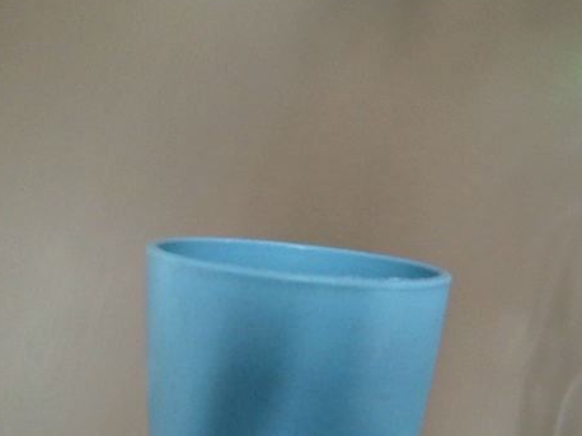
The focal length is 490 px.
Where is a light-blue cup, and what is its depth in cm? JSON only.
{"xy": [290, 415], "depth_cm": 9.3}
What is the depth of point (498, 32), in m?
0.685
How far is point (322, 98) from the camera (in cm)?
59.1
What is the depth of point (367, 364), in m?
0.093
